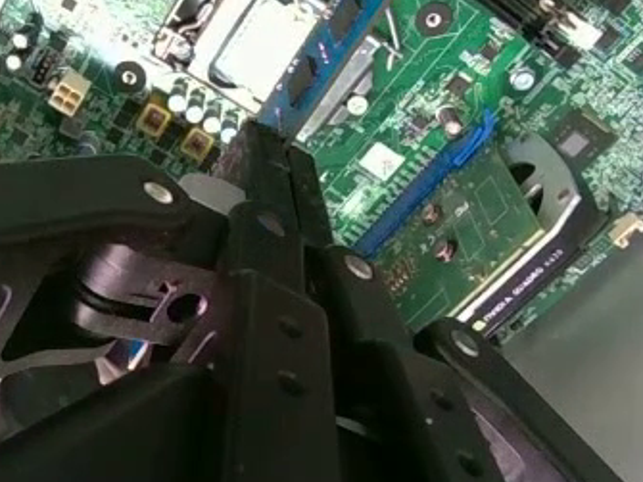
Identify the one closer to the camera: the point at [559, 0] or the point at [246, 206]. point at [246, 206]
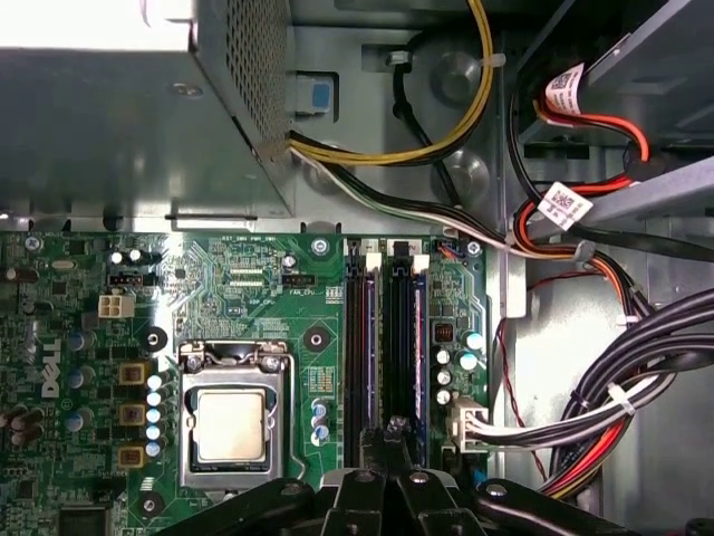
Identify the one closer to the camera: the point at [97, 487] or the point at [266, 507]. point at [266, 507]
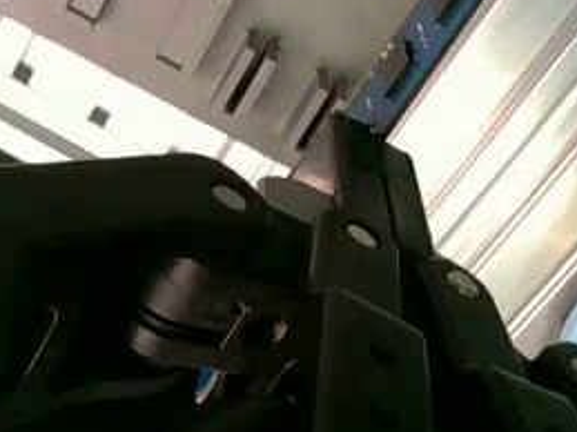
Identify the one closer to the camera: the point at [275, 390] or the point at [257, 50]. point at [275, 390]
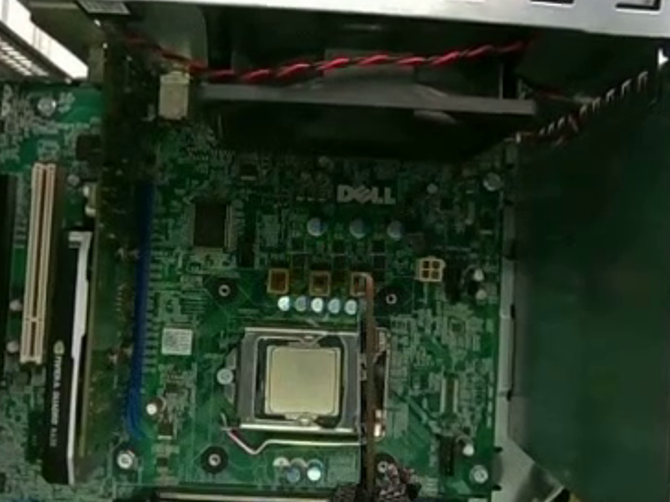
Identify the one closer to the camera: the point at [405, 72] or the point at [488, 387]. point at [405, 72]
